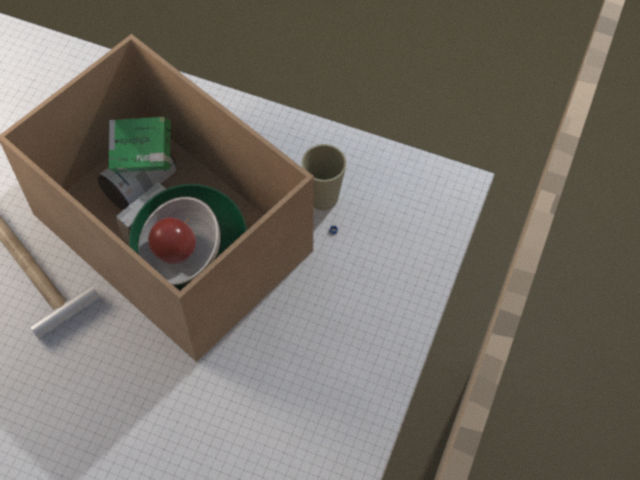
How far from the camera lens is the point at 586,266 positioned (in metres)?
2.539

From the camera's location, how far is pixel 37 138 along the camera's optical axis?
1548mm

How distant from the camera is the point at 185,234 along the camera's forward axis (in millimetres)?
1537

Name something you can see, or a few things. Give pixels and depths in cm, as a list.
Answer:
- box [139, 144]: 159.4 cm
- hammer [46, 287]: 158.4 cm

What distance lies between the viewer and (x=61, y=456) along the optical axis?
4.859 feet

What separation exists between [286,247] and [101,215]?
0.334m

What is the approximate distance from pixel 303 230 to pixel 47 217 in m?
0.406

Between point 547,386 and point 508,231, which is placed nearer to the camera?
point 547,386

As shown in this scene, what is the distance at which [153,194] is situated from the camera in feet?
5.274

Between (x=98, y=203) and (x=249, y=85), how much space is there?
118.8cm

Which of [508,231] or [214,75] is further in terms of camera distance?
[214,75]

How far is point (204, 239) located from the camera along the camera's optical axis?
5.196 feet

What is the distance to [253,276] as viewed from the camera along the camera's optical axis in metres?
1.515

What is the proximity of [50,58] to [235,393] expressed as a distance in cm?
72.1

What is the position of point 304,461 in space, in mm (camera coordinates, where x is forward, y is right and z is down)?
(1480, -22, 318)

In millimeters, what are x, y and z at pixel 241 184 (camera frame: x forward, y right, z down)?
(1656, -126, -89)

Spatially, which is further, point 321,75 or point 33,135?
point 321,75

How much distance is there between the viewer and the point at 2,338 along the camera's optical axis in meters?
1.570
